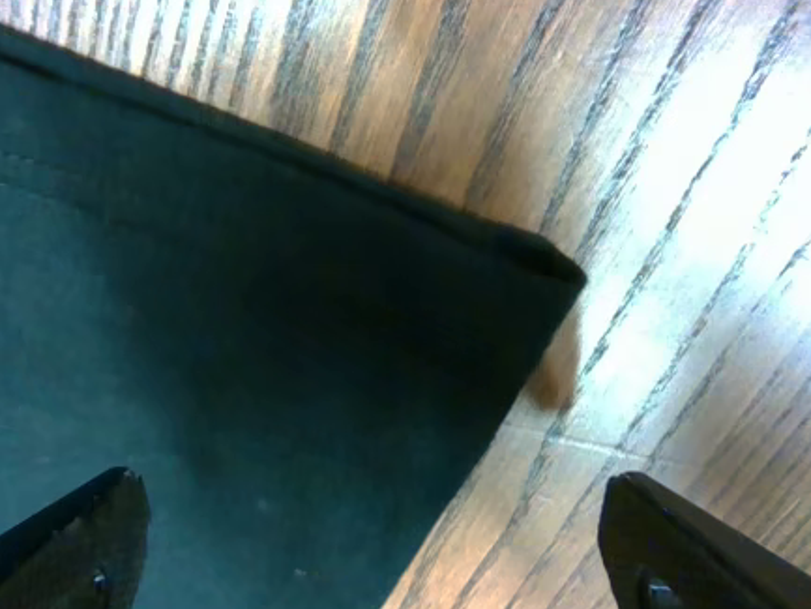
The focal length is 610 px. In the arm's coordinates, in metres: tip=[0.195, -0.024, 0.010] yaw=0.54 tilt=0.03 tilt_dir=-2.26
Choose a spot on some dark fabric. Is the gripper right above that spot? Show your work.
Dark fabric: pixel (102, 283)
Going straight down, the gripper lands at: (376, 422)
Error right in the picture ≈ -0.048 m
Error up in the picture ≈ 0.027 m
Picture right, in the arm's axes = (cos(yaw), sin(yaw)) = (cos(0.54), sin(0.54)) = (0.858, 0.514)
Picture up, in the arm's axes = (-sin(yaw), cos(yaw)) = (-0.514, 0.858)
Move = error right × picture right + error up × picture up = -0.048 × (0.858, 0.514) + 0.027 × (-0.514, 0.858) = (-0.055, -0.002) m
New position = tip + move = (0.195, -0.024) + (-0.055, -0.002) = (0.140, -0.026) m
Distance to move = √((-0.055)² + (-0.002)²) = 0.055 m
Lined up (within 0.02 m)? 0.055 ≥ 0.02, so no
